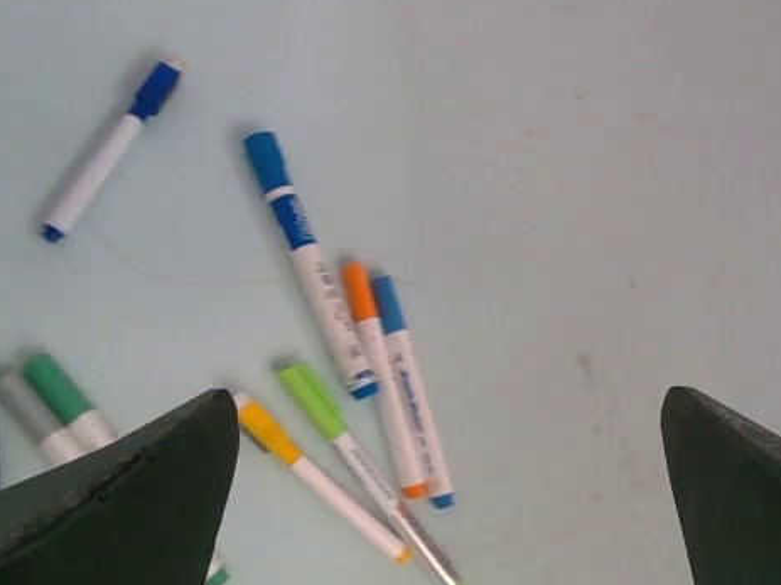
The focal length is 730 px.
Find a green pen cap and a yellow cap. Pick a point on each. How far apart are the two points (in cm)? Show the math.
Green pen cap: pixel (299, 378), depth ≈ 34.6 cm
Yellow cap: pixel (258, 423), depth ≈ 33.0 cm
Offset in the image plane ≈ 2.5 cm
Depth offset = 34.6 − 33.0 = 1.6 cm
Straight-line distance = √(offset in the image plane² + depth offset²) = √(2.5² + 1.6²) = 3.0 cm
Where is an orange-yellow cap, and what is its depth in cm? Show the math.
Pixel: (353, 273)
Opposite edges: (351, 262), (366, 319)
Apparent size = √((366 − 351)² + (319 − 262)²) = 59 px
Actual size ≈ 3.1 cm
Distance from the camera = focal length × actual size / apparent size = 730 × 3.1 / 59 = 38.4 cm
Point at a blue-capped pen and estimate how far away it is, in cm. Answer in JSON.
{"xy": [159, 83], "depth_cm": 34.6}
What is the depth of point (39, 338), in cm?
30.6
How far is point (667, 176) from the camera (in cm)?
51.4
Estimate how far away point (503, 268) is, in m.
0.427
